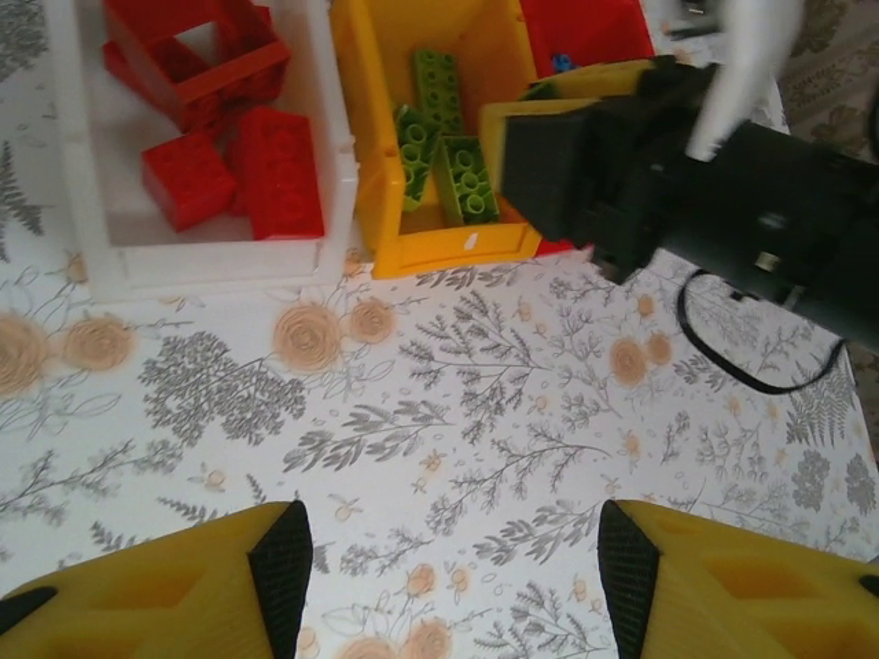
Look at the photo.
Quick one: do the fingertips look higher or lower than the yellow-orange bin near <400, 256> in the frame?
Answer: Lower
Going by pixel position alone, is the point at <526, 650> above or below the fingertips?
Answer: Below
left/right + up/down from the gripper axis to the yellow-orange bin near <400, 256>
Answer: 0.028 metres left, then 0.025 metres down
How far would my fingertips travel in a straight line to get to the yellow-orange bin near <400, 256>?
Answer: Around 0.232 metres
